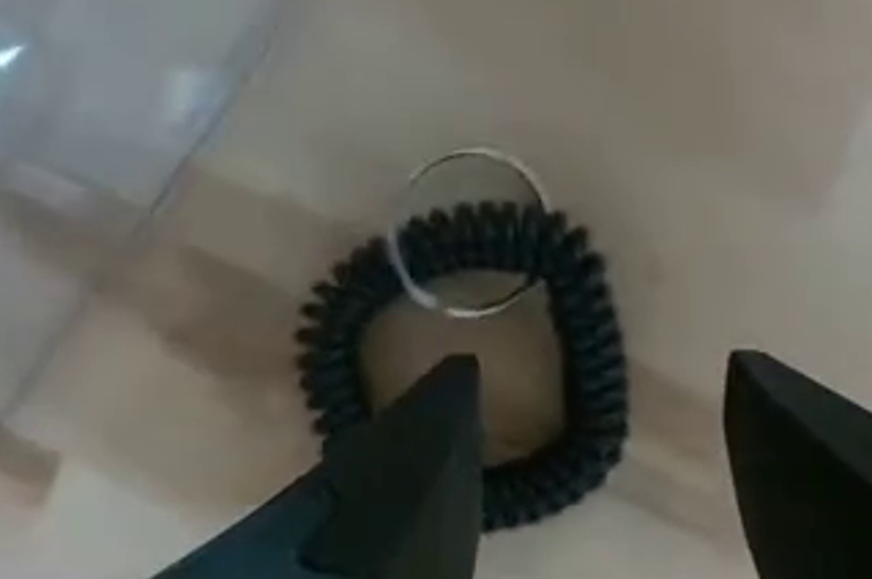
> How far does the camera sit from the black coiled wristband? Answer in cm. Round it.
13 cm
